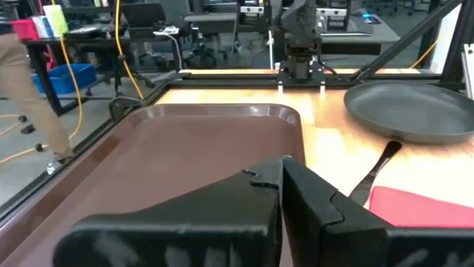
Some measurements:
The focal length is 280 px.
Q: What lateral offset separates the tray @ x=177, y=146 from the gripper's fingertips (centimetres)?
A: 14.9 cm to the left, roughly.
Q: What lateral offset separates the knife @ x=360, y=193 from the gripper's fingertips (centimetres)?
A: 13.6 cm to the right, roughly.
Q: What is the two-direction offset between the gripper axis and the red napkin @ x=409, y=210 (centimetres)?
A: It's 17.8 cm to the right and 15.8 cm down in the gripper's frame.
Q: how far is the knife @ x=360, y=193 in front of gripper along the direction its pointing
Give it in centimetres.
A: It's 22.1 cm.
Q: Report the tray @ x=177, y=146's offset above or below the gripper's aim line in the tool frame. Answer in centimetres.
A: The TCP, moving up or down in the gripper's frame to center on the tray @ x=177, y=146, needs to go 16.0 cm down.
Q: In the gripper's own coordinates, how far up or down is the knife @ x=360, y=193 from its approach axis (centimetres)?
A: The up/down move of the end effector in its own frame that lines it up with the knife @ x=360, y=193 is 16.4 cm down.
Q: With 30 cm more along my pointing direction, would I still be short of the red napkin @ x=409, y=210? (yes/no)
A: No
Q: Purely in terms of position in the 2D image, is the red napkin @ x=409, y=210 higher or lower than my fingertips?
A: The red napkin @ x=409, y=210 is lower in the 2D image.
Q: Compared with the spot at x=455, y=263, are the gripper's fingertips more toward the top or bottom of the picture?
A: The gripper's fingertips are nearer the top of the picture than the spot at x=455, y=263.
